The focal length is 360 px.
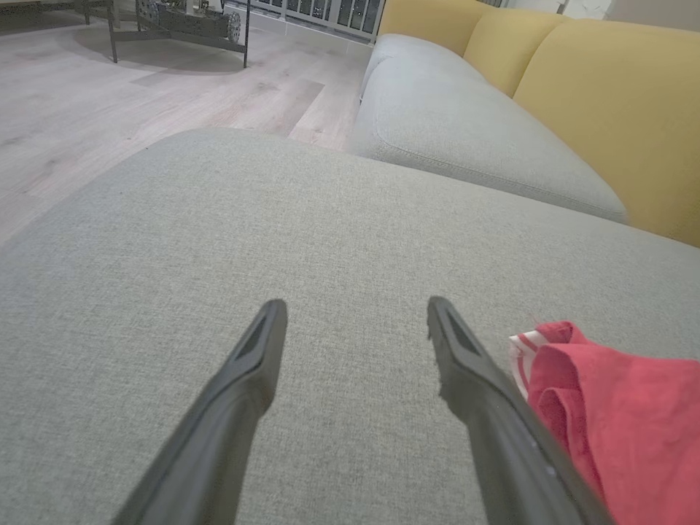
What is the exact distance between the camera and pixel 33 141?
1016mm

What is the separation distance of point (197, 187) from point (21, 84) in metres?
1.544

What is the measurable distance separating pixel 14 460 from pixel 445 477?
0.192 metres

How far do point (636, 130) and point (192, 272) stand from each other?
0.963 metres

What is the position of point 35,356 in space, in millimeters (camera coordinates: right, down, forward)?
(-159, 48, 177)

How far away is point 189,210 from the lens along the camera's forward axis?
0.286 metres

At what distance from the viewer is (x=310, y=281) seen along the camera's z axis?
24.5 cm

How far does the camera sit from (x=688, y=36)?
73.7cm

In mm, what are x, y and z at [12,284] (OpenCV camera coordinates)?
(-204, 14, 209)

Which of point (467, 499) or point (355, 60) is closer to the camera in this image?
point (467, 499)

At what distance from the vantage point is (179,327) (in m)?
0.201

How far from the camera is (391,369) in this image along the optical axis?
20.8cm

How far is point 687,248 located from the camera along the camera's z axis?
0.470 metres

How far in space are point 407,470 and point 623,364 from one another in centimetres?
12.8

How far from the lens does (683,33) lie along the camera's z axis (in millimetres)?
758

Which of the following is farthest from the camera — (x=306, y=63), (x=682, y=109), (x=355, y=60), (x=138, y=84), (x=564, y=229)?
(x=355, y=60)

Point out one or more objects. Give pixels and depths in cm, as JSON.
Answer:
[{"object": "garment", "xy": [660, 415], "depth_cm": 17.5}]

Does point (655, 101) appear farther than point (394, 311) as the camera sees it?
Yes
